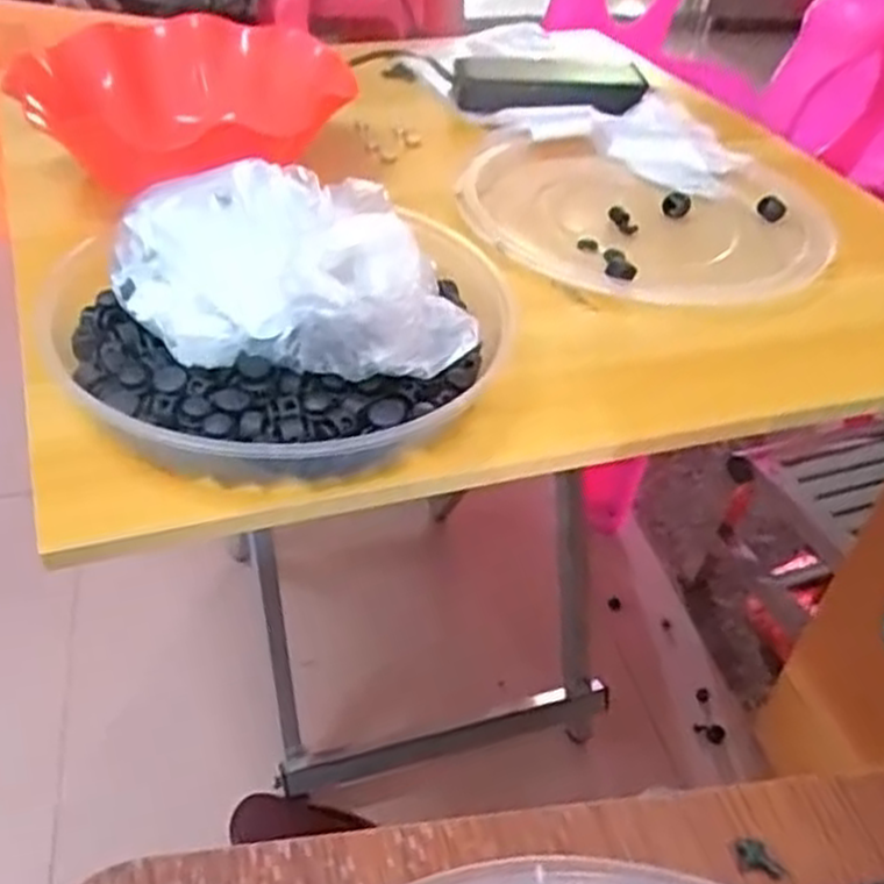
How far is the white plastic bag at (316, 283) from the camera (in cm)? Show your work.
Edge pixels: (112, 289), (477, 322)
Physical size: about 18.4 cm
Apparent size = sqrt((477 - 112)^2 + (322 - 289)^2) = 366 px
Focal length: about 910 px
Depth = focal length * physical size / apparent size = 910 * 18.4 / 366 = 45.7 cm
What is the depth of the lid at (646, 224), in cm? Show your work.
Edge pixels: (455, 195), (836, 248)
Physical size: about 26.1 cm
Apparent size = sqrt((836 - 455)^2 + (248 - 195)^2) = 385 px
Depth = focal length * physical size / apparent size = 910 * 26.1 / 385 = 61.7 cm
